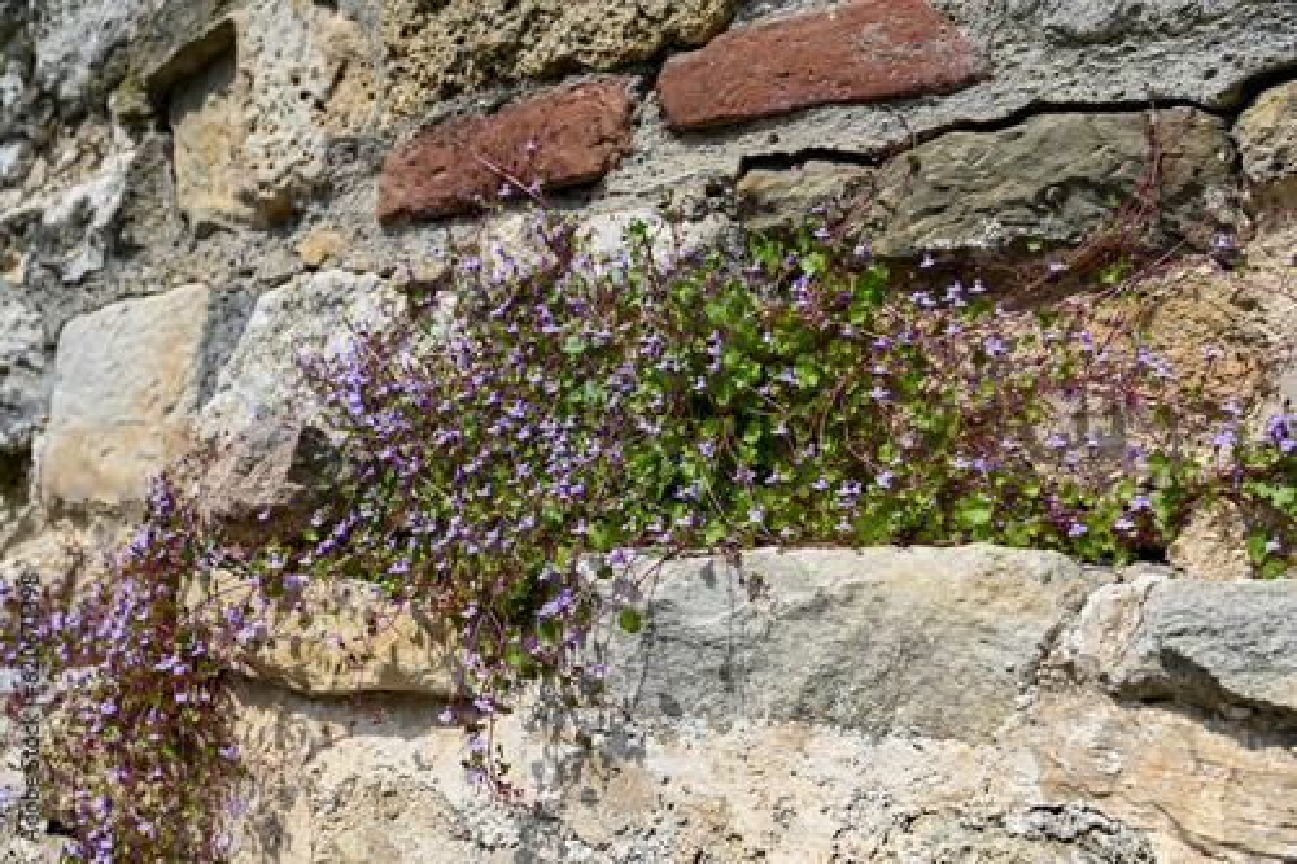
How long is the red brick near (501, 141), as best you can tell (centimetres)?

close to 22 centimetres

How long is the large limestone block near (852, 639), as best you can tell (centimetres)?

close to 30 centimetres

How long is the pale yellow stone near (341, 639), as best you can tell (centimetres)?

close to 22 centimetres

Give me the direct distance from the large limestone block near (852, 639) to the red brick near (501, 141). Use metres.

Best guess: 0.55 metres.

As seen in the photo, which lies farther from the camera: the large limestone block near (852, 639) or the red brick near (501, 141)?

the red brick

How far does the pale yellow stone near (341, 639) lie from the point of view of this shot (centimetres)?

Approximately 126 centimetres.

